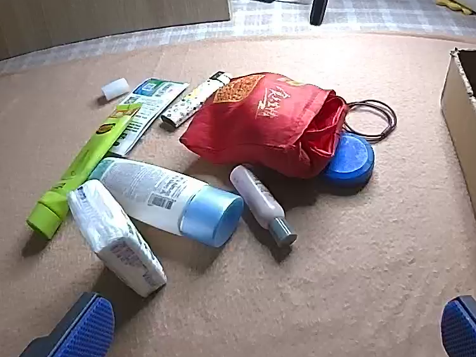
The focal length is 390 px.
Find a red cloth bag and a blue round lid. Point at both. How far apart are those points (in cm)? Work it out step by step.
Red cloth bag: at (269, 123), depth ≈ 28.5 cm
Blue round lid: at (349, 158), depth ≈ 30.1 cm
Offset in the image plane ≈ 6.7 cm
Depth offset = 30.1 - 28.5 = 1.6 cm
Distance = √(offset in the image plane² + depth offset²) = √(6.7² + 1.6²) = 6.9 cm
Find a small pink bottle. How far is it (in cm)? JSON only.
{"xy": [261, 203], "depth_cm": 27.8}
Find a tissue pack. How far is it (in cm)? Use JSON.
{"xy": [115, 239], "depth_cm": 20.4}
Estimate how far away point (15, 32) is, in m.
0.488
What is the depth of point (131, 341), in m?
0.239
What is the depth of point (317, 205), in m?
0.295
